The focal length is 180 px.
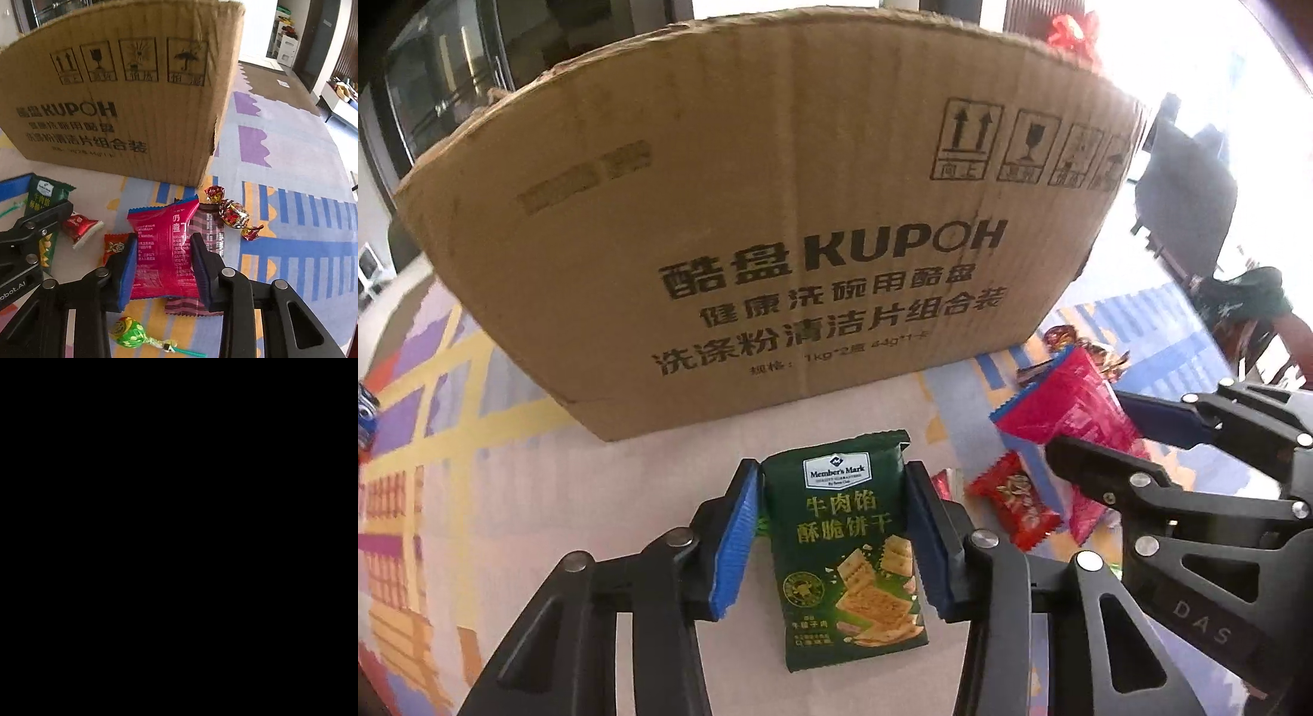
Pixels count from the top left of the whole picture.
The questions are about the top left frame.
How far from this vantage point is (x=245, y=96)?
0.26 m

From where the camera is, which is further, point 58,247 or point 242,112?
point 242,112

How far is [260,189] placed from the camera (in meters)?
0.17

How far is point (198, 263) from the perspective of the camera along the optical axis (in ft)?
0.29

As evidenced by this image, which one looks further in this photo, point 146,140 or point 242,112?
point 242,112

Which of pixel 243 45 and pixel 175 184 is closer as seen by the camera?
pixel 175 184

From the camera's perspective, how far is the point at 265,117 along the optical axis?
0.777 ft

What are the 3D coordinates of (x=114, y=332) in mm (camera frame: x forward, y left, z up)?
(84, 41, -103)

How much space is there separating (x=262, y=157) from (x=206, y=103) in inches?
5.47

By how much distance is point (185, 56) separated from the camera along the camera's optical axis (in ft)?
0.21

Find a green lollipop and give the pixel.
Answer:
(129, 335)

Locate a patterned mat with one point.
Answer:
[295, 151]

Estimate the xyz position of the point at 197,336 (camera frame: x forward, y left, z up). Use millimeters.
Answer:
(100, -18, -121)

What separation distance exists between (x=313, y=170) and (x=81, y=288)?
26.0 cm

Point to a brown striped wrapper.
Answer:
(209, 228)

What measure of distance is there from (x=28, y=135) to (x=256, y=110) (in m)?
0.29

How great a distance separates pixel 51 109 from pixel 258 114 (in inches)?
9.98

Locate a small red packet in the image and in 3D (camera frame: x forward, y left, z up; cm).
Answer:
[114, 245], at (12.6, 4.8, -5.1)

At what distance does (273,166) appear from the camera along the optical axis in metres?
0.19

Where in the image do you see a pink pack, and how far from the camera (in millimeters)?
(165,251), 104 millimeters

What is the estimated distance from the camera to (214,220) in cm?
14.8

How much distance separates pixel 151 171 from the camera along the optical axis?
154mm
